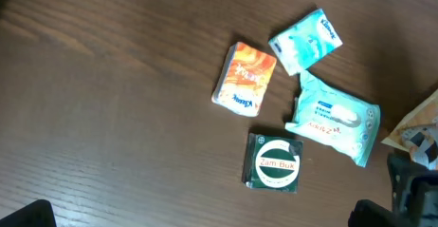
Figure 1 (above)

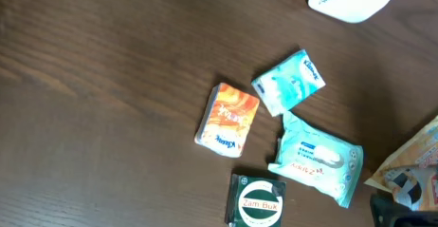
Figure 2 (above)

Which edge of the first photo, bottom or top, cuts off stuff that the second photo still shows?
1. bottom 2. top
2. top
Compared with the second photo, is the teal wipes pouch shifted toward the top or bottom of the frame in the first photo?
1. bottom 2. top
2. top
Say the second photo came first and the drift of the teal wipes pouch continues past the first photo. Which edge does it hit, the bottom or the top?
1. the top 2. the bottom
1. the top
